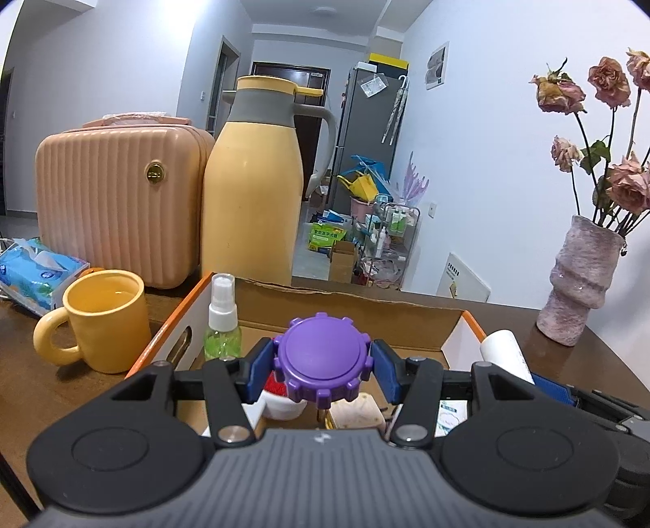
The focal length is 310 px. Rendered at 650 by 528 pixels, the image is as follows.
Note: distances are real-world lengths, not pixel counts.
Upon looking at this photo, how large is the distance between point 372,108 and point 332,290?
8.609ft

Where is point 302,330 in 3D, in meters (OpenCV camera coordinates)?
(-0.010, 0.029, 0.145)

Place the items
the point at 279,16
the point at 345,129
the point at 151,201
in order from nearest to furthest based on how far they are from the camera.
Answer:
the point at 151,201 < the point at 345,129 < the point at 279,16

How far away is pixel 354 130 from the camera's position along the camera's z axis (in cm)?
265.5

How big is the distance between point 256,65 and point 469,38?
11.329ft

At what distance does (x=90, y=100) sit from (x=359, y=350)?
3.301 metres

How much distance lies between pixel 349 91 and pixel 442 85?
1.116 m

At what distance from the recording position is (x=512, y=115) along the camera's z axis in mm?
953

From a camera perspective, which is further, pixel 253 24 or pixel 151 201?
pixel 253 24

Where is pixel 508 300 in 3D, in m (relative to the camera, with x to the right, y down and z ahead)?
(0.666, 0.109, 0.946)

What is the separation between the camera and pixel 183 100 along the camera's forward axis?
2.165 m

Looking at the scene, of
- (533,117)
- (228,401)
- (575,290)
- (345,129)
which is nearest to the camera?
(228,401)

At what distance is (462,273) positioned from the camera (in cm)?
127.8

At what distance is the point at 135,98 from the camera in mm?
1979

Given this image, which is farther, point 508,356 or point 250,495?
point 508,356

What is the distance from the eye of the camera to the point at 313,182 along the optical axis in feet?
1.291

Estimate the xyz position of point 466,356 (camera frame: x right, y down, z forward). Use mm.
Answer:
(172, 104, 326)

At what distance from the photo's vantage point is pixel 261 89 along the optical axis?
319mm

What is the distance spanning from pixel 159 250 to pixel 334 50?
4497 millimetres

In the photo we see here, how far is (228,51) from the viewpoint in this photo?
2.850 m

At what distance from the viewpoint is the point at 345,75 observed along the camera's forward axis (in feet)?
12.188

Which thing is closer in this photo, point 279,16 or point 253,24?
point 279,16

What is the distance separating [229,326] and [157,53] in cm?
285.3
